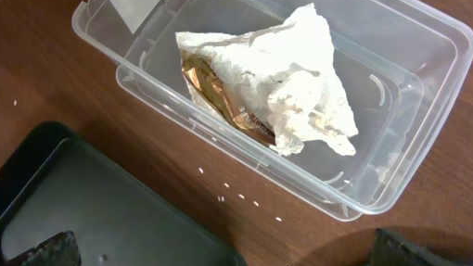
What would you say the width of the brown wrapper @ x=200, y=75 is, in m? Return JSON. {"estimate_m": 0.025}
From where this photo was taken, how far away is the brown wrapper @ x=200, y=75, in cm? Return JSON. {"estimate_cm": 33.9}
